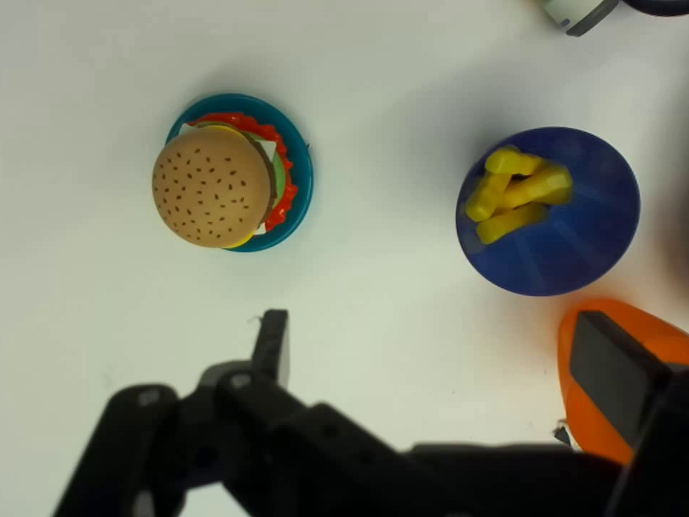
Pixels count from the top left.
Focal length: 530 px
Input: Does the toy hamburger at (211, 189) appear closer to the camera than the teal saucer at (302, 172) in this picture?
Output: Yep.
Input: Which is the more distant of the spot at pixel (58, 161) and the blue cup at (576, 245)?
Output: The spot at pixel (58, 161).
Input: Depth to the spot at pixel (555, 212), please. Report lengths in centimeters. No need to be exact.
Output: 30 centimeters.
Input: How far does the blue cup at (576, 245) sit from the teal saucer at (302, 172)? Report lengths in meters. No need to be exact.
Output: 0.16 meters.
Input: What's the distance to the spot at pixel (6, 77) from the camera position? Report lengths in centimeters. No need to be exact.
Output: 34 centimeters.
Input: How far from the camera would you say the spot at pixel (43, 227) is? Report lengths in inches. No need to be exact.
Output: 15 inches.
